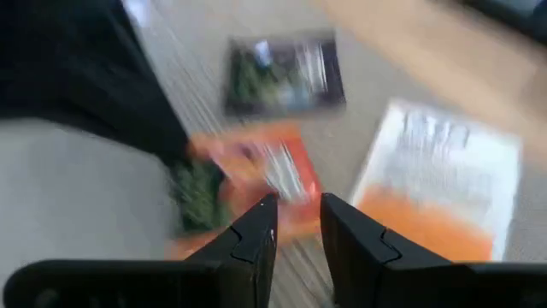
(1) is the spot at [99, 89] closer than 0.06 m to the camera
(yes/no)
Solution: no
(2) For this image, determine the depth of the spot at [450, 147].
Solution: approx. 0.135 m
(3) Distance from camera: which is greater, the spot at [87, 204] or the spot at [30, 148]?
Solution: the spot at [30, 148]
(4) How far is the spot at [114, 61] away from the spot at [99, 89]?
Solution: approx. 0.016 m
(5) Given 0.3 m, is the spot at [446, 136] nearer the camera than that? (yes/no)
Solution: yes
(6) Need depth of the spot at [114, 61] from the camera.
Solution: approx. 0.111 m
(7) Estimate, in the real 3D scene, the distance from the spot at [30, 148] to the spot at [87, 204].
Solution: approx. 0.070 m
